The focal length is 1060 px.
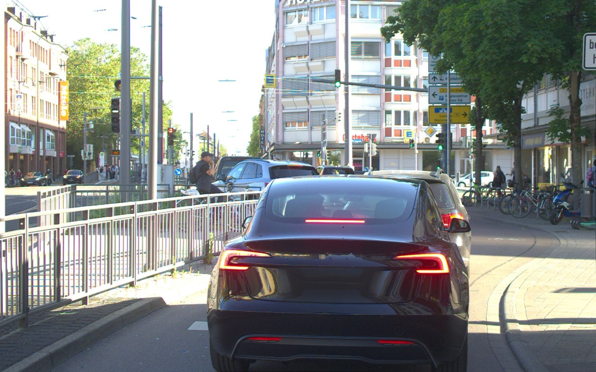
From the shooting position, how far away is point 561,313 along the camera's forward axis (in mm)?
11007

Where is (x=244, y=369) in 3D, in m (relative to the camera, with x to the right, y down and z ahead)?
(-0.37, 1.33, 7.55)

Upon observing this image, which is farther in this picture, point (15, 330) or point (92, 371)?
point (15, 330)

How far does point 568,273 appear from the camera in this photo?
1523 cm

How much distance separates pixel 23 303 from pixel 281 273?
2.82 metres

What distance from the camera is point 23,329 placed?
356 inches

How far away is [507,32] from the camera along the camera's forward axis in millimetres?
27629

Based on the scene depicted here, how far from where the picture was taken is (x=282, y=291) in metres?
6.90

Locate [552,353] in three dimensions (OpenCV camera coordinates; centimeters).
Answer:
(207, 137, 859)

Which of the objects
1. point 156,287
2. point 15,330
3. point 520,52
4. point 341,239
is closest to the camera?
point 341,239

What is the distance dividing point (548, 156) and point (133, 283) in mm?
41506

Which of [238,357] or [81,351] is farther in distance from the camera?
[81,351]

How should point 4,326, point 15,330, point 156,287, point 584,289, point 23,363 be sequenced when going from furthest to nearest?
point 584,289 → point 156,287 → point 15,330 → point 4,326 → point 23,363

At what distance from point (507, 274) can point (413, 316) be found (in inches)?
336

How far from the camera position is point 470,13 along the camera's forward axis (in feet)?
98.4

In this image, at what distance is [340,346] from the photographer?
269 inches

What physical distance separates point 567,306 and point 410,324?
5262 mm

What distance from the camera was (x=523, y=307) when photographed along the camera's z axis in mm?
11537

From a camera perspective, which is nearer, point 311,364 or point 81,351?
point 311,364

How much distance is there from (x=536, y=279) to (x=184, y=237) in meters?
4.84

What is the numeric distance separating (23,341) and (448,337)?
356 centimetres

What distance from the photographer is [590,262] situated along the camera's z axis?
55.4 feet

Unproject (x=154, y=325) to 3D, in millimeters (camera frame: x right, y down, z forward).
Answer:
(-1338, 1352, 10075)
